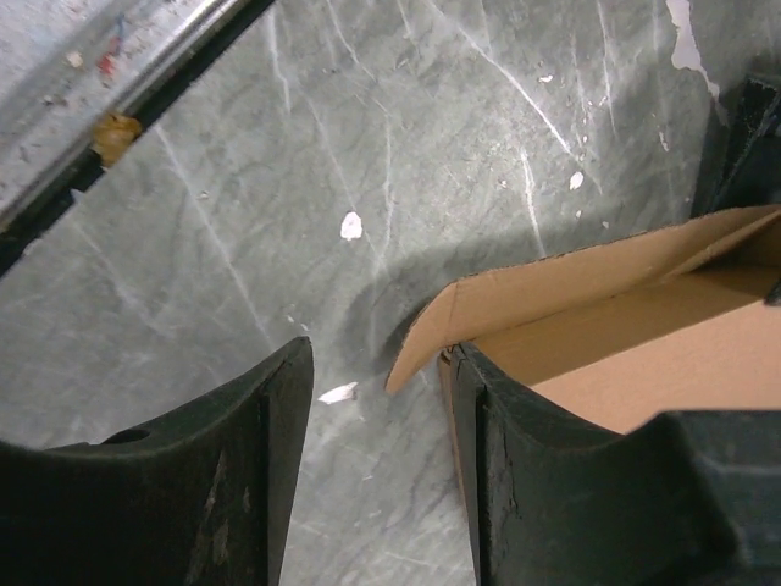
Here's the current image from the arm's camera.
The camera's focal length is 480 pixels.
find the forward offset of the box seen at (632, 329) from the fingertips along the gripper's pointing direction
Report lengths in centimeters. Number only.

3.1

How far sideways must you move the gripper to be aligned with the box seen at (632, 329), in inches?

right by 3.9

